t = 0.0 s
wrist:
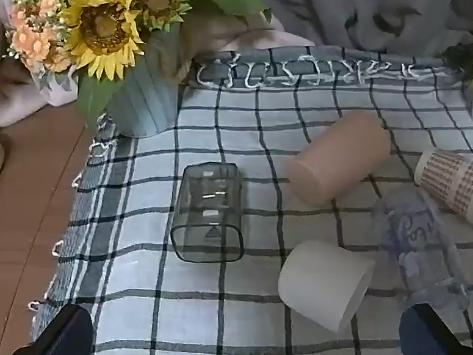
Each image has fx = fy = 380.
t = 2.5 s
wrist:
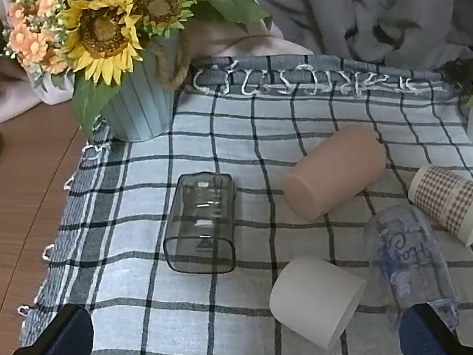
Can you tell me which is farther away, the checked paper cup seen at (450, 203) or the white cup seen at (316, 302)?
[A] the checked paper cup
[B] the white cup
A
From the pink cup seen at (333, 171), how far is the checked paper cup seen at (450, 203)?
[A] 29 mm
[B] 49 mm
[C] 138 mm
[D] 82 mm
C
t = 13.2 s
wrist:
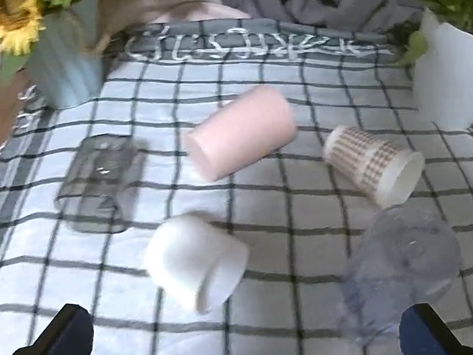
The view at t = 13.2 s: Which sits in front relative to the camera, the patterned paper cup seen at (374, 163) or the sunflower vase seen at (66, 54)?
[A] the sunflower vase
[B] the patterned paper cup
B
